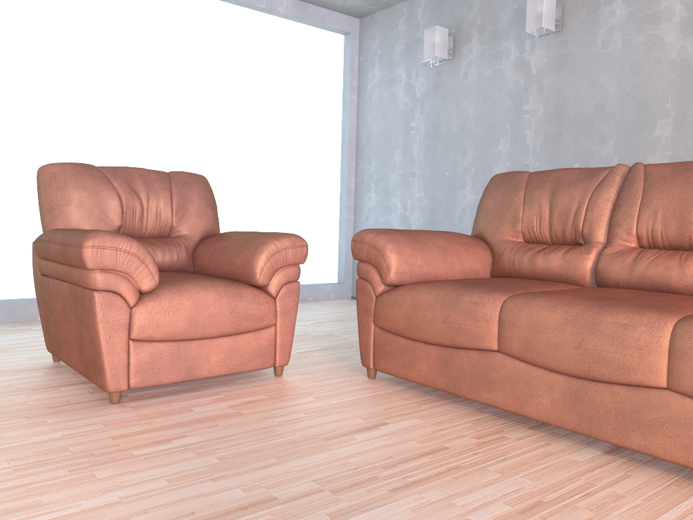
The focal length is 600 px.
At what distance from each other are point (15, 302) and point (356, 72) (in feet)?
10.8

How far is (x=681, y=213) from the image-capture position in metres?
2.25

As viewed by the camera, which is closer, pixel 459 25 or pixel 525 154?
pixel 525 154

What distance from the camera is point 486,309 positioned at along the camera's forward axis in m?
2.09

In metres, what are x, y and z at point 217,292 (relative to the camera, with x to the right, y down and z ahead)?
(-0.51, 0.13, 2.36)

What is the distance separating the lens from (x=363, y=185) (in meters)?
5.27

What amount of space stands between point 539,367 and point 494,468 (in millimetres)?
413

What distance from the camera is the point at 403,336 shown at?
2.41 metres

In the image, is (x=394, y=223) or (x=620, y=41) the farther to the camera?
(x=394, y=223)

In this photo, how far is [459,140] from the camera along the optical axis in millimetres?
4415

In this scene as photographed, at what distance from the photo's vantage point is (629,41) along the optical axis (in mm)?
3438

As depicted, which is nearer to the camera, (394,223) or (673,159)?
(673,159)

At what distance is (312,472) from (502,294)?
0.93 meters

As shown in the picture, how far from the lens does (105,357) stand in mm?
2106

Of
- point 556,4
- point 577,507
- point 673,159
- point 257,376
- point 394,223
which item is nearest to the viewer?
point 577,507

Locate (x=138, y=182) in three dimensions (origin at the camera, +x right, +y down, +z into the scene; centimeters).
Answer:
(-99, -37, 286)

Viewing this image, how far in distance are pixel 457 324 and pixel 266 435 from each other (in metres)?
0.78

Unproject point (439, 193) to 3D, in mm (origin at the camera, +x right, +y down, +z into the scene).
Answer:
(710, -503, 4578)

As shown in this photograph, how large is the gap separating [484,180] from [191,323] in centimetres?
264

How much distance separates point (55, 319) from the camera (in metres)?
2.52

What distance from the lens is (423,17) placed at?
4681 mm

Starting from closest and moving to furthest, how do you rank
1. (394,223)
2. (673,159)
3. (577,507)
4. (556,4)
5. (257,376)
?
(577,507) → (257,376) → (673,159) → (556,4) → (394,223)

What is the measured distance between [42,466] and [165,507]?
447 mm
